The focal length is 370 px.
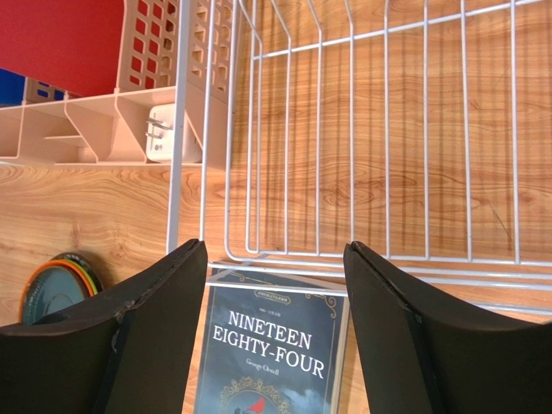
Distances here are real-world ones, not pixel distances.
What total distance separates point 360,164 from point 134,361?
29.1 cm

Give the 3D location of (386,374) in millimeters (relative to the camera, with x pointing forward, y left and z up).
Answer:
(93, -28, -42)

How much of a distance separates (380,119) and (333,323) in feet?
0.603

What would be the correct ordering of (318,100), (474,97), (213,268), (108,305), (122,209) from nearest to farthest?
(108,305) < (474,97) < (318,100) < (213,268) < (122,209)

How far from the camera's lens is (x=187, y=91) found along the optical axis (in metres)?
0.333

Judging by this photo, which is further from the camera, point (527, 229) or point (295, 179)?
point (295, 179)

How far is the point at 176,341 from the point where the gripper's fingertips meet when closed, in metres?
0.054

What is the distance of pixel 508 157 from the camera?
287 millimetres

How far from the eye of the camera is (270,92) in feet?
1.270

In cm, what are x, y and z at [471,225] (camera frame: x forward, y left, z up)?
(29.2, -15.4, -1.4)

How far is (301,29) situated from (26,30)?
0.257 meters

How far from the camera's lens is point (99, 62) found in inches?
15.46

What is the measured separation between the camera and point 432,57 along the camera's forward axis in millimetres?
318

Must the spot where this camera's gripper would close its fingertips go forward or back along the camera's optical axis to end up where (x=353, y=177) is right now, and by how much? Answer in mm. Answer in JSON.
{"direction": "forward", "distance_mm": 188}

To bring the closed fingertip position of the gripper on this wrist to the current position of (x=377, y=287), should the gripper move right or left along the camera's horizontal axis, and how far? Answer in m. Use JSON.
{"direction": "right", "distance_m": 0.029}

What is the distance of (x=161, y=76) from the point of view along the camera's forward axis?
425mm

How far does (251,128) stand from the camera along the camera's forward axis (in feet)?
1.200

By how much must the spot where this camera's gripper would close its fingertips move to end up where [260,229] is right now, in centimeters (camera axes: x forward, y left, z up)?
(23.1, 1.5, -0.7)

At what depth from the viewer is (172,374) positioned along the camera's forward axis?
10.5cm

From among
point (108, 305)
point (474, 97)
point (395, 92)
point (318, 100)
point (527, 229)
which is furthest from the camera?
point (318, 100)

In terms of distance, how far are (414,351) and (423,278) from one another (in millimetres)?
256

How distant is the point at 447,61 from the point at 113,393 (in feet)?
1.114

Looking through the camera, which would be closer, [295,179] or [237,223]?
[295,179]

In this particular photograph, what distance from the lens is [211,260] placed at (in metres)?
0.404

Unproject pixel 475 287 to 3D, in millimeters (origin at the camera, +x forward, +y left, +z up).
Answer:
(291, -157, -63)

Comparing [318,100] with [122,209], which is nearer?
[318,100]

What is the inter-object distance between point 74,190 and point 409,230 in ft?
1.466
